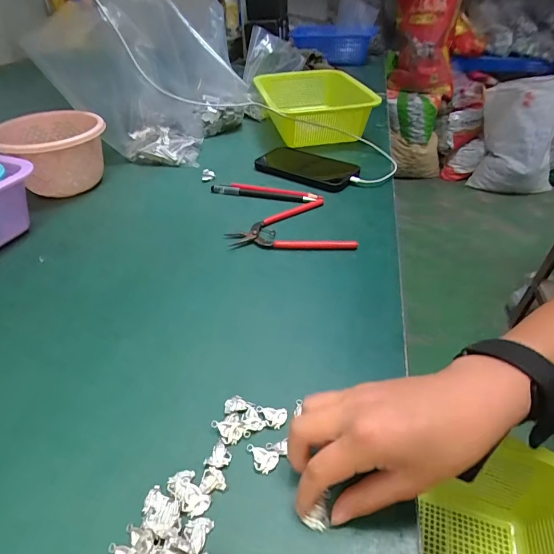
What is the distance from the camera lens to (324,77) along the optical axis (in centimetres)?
79.3

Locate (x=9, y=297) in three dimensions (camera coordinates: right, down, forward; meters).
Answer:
(-0.275, 0.021, 0.385)

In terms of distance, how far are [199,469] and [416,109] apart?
2234mm

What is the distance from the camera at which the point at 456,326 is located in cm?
125.6

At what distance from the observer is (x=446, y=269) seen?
1.556m

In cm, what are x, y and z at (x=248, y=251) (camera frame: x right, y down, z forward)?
(-3.4, -3.1, 44.4)

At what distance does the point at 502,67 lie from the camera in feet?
7.332

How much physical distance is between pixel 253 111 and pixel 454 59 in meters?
1.950

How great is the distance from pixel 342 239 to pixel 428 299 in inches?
40.86

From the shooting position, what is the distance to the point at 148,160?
63.5cm

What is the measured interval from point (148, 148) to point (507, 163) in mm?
2260

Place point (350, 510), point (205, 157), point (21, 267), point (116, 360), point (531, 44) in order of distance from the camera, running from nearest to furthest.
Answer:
point (350, 510)
point (116, 360)
point (21, 267)
point (205, 157)
point (531, 44)

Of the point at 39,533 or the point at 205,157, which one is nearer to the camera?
the point at 39,533

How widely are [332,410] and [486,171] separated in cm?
244.5

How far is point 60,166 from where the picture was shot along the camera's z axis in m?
0.509

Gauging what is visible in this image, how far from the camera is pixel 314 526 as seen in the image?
222 mm

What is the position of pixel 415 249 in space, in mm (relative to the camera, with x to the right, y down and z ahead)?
(631, -124, 1704)

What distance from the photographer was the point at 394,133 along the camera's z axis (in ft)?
7.324

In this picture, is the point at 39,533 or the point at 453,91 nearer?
the point at 39,533

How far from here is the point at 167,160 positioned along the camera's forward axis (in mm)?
633

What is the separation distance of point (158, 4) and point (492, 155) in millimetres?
2201

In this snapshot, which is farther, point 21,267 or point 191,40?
point 191,40

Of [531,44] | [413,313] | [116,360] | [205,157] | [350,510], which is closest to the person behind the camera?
[350,510]
